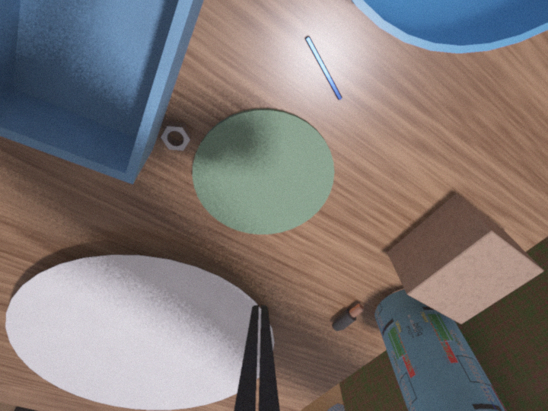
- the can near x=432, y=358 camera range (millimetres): 260
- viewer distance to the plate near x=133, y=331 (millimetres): 333
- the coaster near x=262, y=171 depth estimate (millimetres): 239
